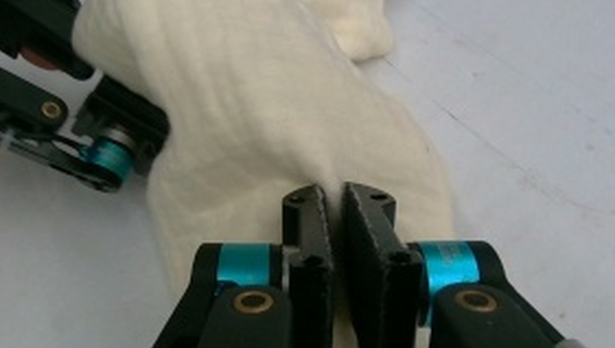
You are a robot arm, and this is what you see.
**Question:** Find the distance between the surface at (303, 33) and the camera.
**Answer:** 0.133 metres

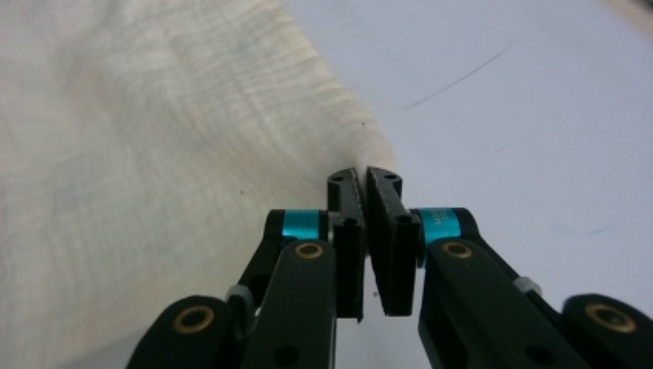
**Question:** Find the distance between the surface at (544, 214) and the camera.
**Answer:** 0.201 metres

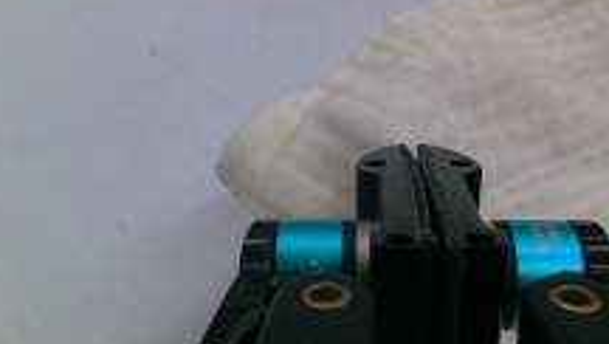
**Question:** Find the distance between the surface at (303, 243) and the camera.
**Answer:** 0.087 metres

